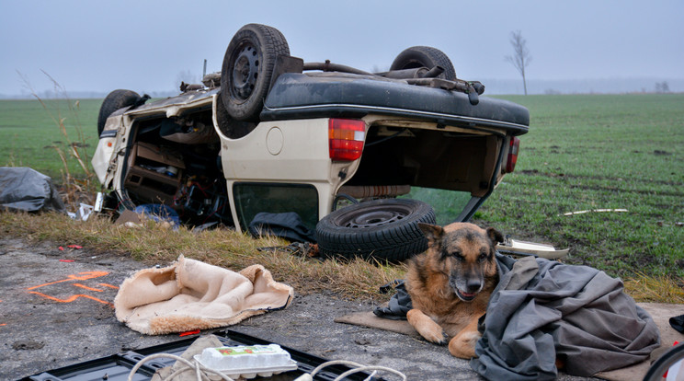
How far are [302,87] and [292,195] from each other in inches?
43.4

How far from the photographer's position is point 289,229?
557 cm

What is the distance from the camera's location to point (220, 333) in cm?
294

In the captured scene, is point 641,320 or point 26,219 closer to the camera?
point 641,320

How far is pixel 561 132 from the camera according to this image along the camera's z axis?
3033cm

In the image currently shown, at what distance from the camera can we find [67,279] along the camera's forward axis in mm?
4461

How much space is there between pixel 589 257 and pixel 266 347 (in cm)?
536

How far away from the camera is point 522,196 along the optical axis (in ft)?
39.0

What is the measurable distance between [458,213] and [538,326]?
3.98 m

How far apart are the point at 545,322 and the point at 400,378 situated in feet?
2.41

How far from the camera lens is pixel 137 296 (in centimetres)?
363

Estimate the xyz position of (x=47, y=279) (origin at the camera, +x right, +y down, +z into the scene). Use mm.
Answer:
(-2358, 710, 4480)

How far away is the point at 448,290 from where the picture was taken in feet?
10.7

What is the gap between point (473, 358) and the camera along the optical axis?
279 centimetres

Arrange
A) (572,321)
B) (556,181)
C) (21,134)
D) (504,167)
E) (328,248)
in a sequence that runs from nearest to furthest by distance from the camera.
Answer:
(572,321) < (328,248) < (504,167) < (556,181) < (21,134)

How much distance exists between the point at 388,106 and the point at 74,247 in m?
3.60

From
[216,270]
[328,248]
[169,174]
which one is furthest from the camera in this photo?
[169,174]

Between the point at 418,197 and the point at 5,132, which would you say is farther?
the point at 5,132

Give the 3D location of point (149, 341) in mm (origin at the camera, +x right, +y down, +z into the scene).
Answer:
(-1067, 838, 3102)

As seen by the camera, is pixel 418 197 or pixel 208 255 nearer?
pixel 208 255

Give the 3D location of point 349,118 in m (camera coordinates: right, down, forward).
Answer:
(0.07, -0.62, 4.80)

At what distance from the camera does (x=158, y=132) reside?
805cm

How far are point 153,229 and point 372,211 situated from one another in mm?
2697
